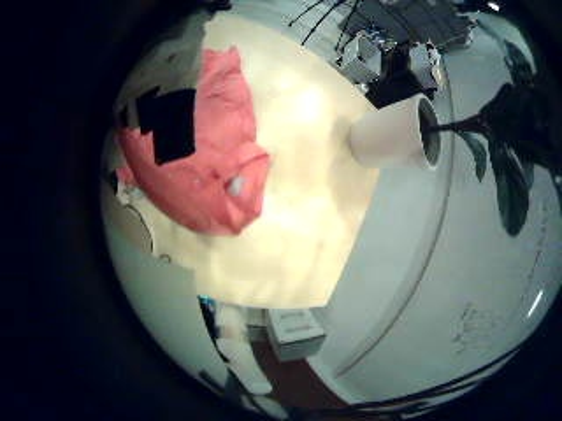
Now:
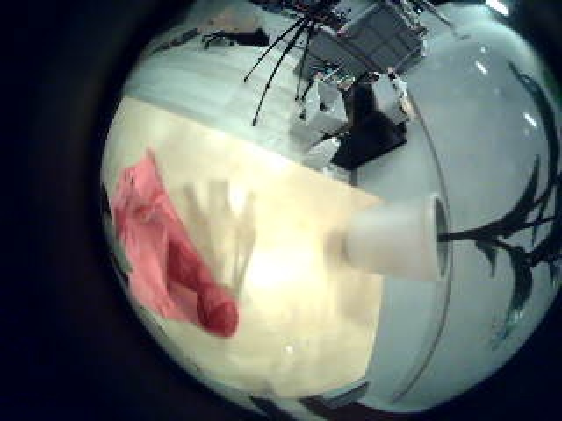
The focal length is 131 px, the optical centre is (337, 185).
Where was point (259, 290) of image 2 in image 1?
[277, 127]
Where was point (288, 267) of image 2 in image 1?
[305, 121]
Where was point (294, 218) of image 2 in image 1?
[320, 94]
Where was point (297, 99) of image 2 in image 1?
[337, 48]
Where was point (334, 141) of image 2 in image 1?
[363, 86]
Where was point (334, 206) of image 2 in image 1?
[351, 103]
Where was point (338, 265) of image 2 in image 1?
[341, 144]
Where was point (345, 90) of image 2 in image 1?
[384, 50]
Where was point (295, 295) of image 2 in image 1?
[302, 146]
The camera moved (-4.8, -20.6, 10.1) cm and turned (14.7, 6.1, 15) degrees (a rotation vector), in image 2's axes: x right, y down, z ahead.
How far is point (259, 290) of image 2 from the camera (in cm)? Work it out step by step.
Match in image 1: (277, 127)
Lens distortion: too large to triangulate
Depth: about 17.1 cm
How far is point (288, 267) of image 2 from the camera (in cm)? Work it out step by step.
Match in image 1: (305, 121)
Lens distortion: too large to triangulate
Depth: about 21.9 cm
